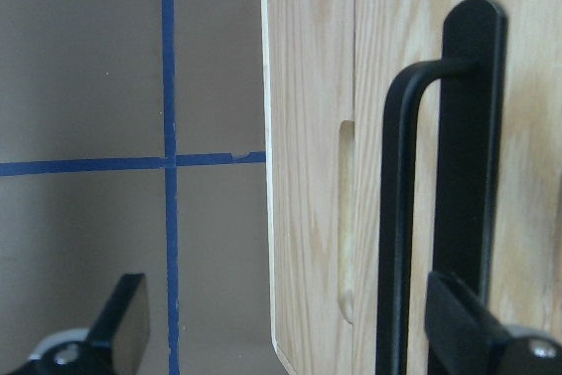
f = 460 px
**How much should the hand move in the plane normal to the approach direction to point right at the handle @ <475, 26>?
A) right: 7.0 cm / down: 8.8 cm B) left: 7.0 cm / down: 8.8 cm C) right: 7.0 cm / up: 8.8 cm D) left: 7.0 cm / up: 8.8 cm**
C

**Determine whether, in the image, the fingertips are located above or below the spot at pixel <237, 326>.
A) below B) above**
B

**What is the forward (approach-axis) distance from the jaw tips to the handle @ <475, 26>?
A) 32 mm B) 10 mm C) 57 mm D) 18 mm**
A

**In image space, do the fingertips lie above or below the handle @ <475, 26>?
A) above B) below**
B

